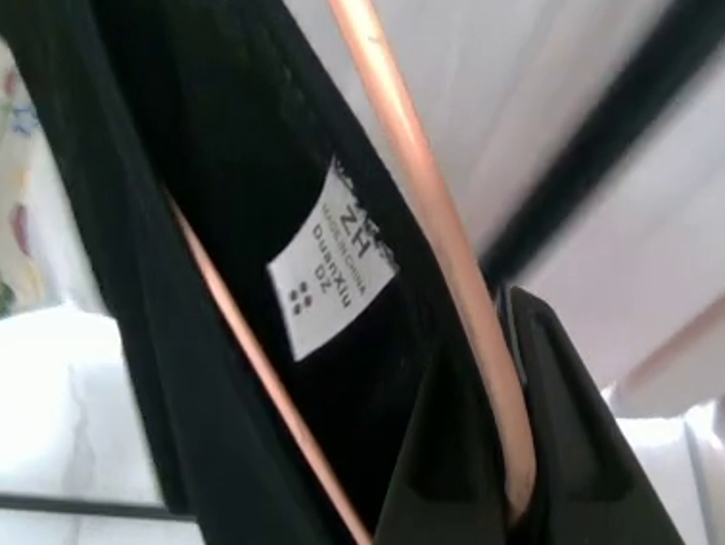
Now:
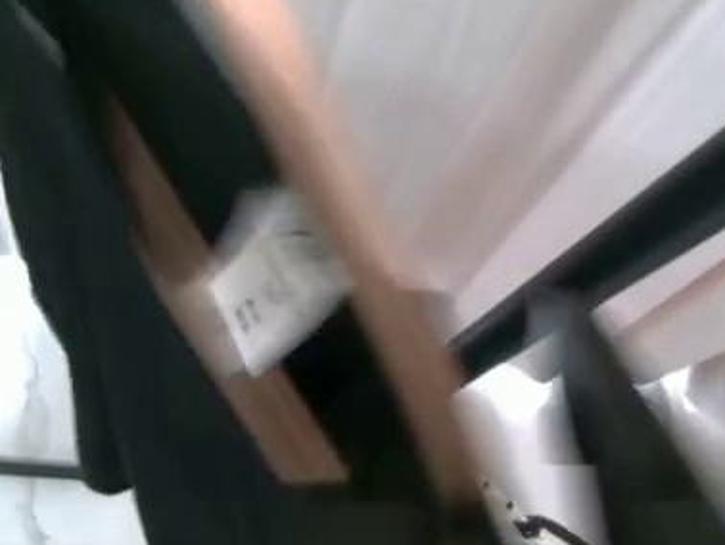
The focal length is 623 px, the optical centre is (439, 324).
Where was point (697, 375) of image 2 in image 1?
[722, 409]
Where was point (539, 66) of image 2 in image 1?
[529, 115]
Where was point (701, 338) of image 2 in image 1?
[717, 372]
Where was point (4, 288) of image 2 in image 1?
[56, 340]
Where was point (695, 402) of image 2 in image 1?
[722, 438]
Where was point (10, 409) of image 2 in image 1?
[59, 450]
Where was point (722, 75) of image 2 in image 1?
[699, 115]
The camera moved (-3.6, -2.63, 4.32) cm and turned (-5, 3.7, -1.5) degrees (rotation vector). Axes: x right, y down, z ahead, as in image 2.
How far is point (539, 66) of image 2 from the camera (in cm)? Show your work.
In image 1: (529, 115)
Lens distortion: small
With the camera's turn undone = (529, 115) rotated by (5, -3.7, 1.5) degrees = (497, 56)
Parallax in x = 497 - 539 = -42 px
Pixels from centre = 497 - 439 = 58 px
Depth = (focal length * move right - pixels from centre * move ahead) / parallax = (623 * (-3.6) - 58 * 4.32) / (-42) = (-2242.8 - 250.56) / (-42) = -2493.36 / (-42) = 59.4 cm
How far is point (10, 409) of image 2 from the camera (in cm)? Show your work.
In image 1: (59, 450)
Lens distortion: small
With the camera's turn undone = (59, 450) rotated by (5, -3.7, 1.5) degrees = (4, 388)
Parallax in y = 388 - 409 = -21 px
Pixels from centre = 388 - 324 = 64 px
Depth = (focal length * move down - pixels from centre * move ahead) / parallax = (623 * (-2.63) - 64 * 4.32) / (-21) = (-1638.49 - 276.48) / (-21) = -1914.97 / (-21) = 91.2 cm
